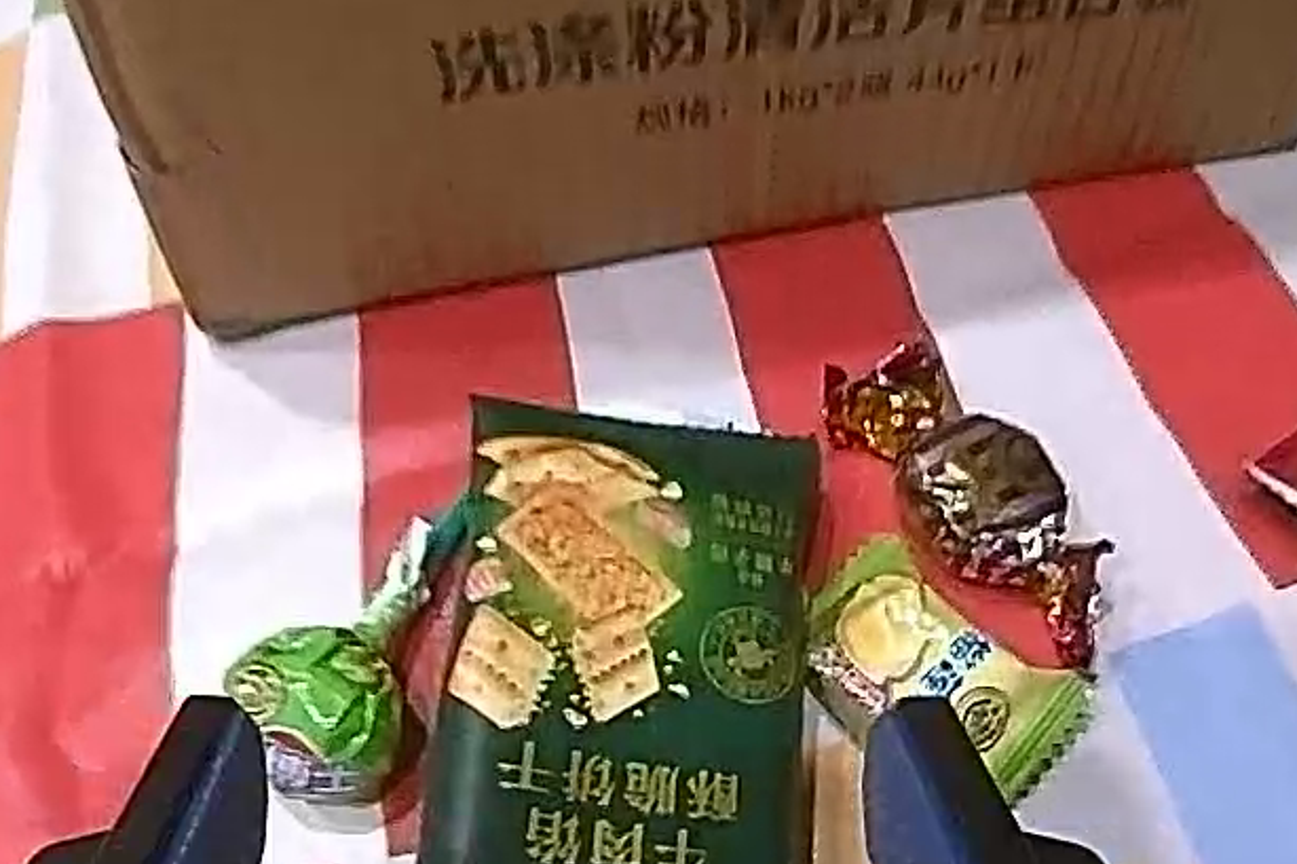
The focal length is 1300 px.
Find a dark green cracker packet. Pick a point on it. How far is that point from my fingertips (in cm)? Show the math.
Where the fingertips would meet: at (562, 732), depth ≈ 13.1 cm
Dark green cracker packet: at (613, 755), depth ≈ 15.3 cm
Ahead = object depth − fingertip depth = 15.3 − 13.1 = 2.2 cm
Right of the fingertips ≈ 0.6 cm
Down from the fingertips ≈ 0.9 cm
Straight-line distance = √(ahead² + right² + down²) = √(2.2² + 0.6² + 0.9²) = 2.5 cm
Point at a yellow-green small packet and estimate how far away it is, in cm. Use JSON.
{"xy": [930, 660], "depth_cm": 17.0}
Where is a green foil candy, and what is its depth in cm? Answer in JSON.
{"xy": [328, 702], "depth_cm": 16.8}
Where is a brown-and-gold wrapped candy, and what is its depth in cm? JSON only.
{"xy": [972, 501], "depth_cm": 18.4}
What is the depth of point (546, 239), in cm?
22.8
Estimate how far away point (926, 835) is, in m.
0.098
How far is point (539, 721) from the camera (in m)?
0.154
